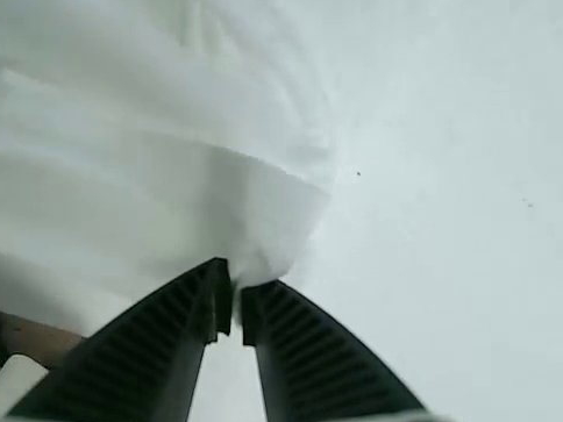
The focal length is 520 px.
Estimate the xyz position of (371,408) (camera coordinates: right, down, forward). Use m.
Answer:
(0.015, 0.032, 0.087)

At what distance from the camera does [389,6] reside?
145mm

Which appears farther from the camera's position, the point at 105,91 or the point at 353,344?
the point at 105,91

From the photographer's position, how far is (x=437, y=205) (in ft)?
0.570

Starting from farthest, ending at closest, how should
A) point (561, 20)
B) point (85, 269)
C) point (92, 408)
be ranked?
point (85, 269) > point (561, 20) > point (92, 408)

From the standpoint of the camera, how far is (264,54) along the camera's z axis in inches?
5.72

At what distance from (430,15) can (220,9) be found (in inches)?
2.28

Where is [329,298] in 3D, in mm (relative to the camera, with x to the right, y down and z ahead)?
(18, 32, 194)

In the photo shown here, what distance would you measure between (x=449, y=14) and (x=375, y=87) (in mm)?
27

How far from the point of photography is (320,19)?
14.8cm

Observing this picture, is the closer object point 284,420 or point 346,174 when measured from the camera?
point 284,420

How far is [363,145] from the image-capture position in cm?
16.5

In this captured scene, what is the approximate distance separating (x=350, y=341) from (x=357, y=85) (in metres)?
0.082

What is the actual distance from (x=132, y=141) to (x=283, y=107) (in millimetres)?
48

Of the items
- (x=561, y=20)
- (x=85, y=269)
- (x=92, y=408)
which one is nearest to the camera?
(x=92, y=408)

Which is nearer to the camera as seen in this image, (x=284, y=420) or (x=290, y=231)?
(x=284, y=420)

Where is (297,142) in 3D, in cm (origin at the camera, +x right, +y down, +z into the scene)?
(0.5, -2.1, 15.8)

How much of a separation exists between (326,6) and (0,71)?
0.096m

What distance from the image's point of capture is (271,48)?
0.145 m

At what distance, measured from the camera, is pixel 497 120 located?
159 mm

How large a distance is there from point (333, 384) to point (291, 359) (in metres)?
0.010

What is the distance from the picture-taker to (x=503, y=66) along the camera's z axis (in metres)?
0.152

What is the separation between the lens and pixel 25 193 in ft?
0.538
